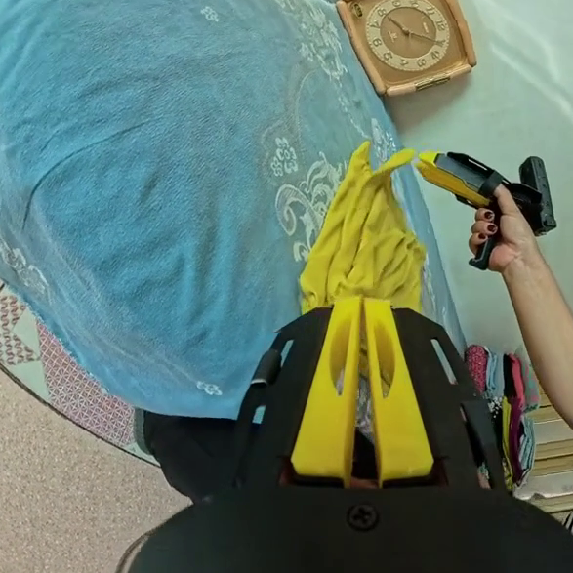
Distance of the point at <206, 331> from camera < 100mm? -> No
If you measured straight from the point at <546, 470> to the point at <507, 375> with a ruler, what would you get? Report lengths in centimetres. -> 91.3cm
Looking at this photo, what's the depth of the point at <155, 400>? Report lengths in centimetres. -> 32.3cm
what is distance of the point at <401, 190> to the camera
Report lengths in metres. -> 0.865m
